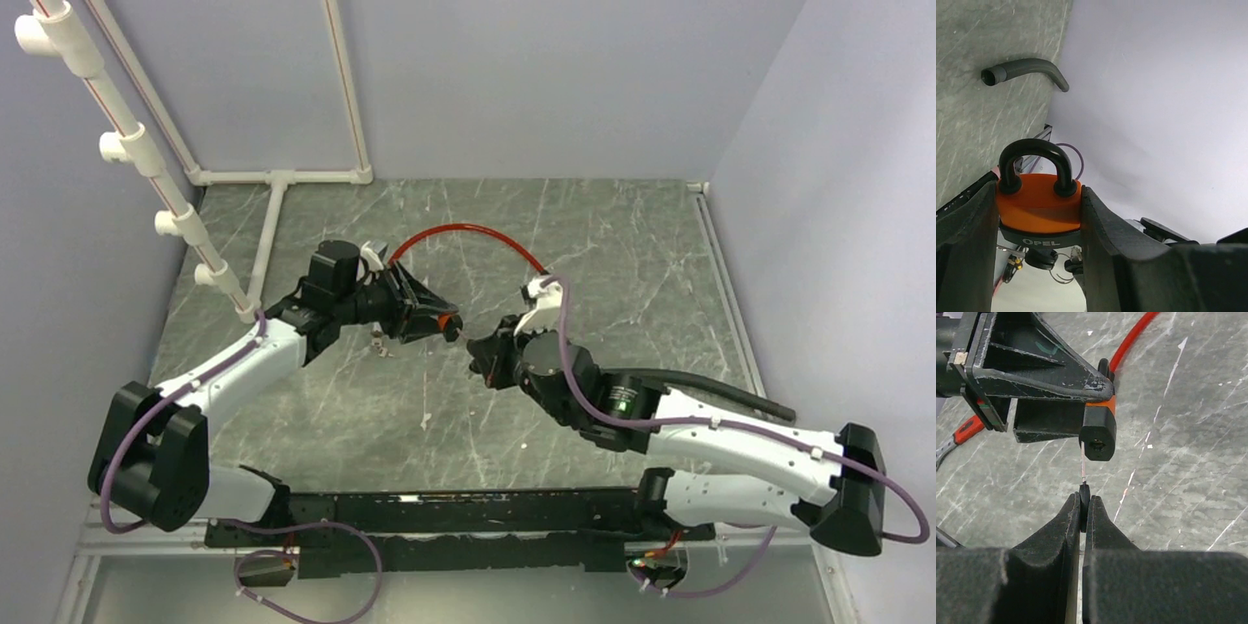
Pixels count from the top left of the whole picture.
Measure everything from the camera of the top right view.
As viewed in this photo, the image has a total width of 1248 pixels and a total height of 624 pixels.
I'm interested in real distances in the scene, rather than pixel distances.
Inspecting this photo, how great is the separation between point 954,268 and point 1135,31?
2.242 feet

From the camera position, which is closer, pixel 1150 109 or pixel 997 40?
pixel 997 40

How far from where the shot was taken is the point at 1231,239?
10.40 inches

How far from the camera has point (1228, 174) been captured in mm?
741

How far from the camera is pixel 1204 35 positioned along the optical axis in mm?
637

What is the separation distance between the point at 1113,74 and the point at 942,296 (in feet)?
2.274

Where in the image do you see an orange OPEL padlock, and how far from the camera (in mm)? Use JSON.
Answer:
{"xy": [1039, 207], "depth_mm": 132}

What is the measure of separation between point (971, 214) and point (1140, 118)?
67.1 centimetres

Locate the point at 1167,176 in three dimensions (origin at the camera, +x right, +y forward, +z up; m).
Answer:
(0.195, 0.777, -0.053)

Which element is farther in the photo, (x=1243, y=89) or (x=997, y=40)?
(x=1243, y=89)

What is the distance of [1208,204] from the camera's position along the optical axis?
783 millimetres

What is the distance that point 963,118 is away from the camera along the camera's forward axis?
14.53 inches

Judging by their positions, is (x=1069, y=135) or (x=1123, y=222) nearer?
(x=1123, y=222)

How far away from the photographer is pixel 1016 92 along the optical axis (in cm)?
50.0

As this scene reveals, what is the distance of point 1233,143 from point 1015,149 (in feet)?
2.278

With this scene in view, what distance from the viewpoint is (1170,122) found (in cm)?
72.3

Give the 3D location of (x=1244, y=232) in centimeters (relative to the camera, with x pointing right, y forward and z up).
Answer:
(13.0, 25.9, -6.6)

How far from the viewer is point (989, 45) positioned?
1.204ft
